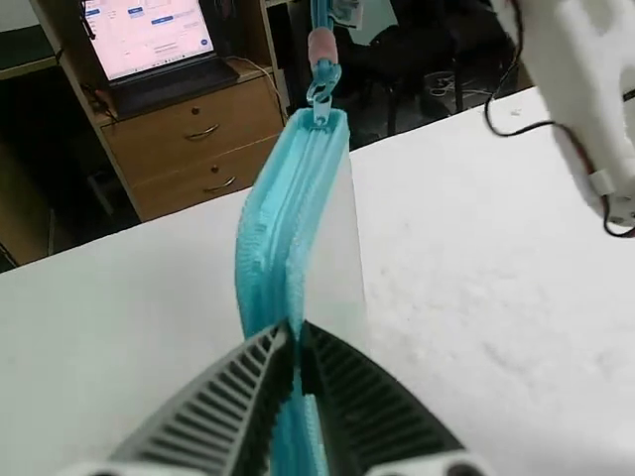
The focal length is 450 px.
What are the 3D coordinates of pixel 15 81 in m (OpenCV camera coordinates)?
(-1.130, -0.590, 1.671)

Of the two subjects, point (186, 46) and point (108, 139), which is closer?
point (108, 139)

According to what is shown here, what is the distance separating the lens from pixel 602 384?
337 mm

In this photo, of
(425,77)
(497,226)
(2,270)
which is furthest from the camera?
(425,77)

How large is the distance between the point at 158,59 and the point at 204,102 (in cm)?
23.9

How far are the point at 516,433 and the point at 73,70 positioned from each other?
126.5cm

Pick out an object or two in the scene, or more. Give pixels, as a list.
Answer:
- slider (319, 94)

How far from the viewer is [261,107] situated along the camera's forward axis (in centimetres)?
141.2

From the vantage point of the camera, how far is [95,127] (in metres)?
1.200

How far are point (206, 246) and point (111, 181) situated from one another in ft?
5.680

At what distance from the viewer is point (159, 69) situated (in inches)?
55.52

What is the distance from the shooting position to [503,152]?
591 mm

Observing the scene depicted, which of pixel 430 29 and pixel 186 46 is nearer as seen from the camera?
pixel 186 46

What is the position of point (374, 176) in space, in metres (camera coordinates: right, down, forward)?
(0.076, -0.085, 0.600)

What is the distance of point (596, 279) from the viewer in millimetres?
411

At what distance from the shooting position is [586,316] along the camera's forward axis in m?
0.383

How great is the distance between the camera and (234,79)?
1324 millimetres

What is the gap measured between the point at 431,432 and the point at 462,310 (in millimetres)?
339
